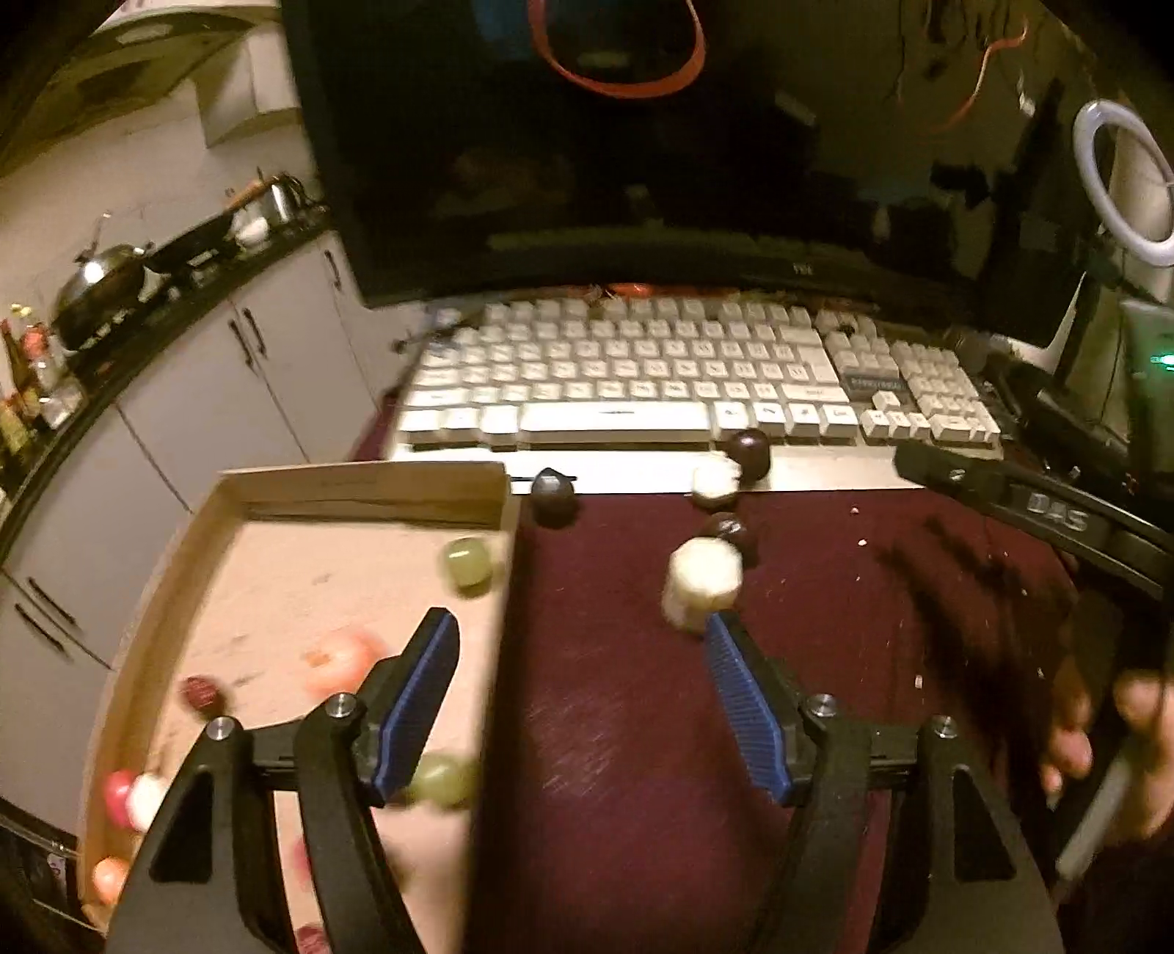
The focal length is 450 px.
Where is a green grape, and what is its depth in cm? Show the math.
Location: (468, 563)
Opposite edges: (457, 540), (479, 586)
Span in the image = sqrt((479 - 457)^2 + (586 - 540)^2) = 51 px
True span: about 2.3 cm
Distance = focal length * true span / span in the image = 450 * 2.3 / 51 = 20.3 cm
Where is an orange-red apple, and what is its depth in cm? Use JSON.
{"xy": [342, 659], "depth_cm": 14.6}
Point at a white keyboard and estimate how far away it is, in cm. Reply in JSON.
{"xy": [661, 382], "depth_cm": 26.7}
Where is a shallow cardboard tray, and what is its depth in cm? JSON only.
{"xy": [367, 489], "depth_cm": 22.3}
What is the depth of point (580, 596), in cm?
20.1
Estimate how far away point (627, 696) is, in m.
0.167
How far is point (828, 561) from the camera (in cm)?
20.2
